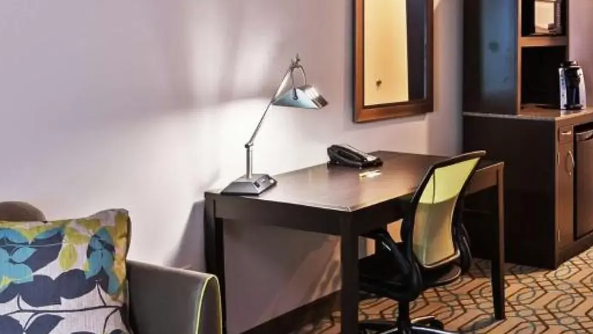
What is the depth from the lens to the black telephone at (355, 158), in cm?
446.1
